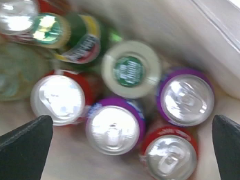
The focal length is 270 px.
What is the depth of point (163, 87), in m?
0.29
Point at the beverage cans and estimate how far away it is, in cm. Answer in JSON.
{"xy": [185, 98], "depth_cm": 28.7}
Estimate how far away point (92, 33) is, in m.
0.28
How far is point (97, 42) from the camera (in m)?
0.28
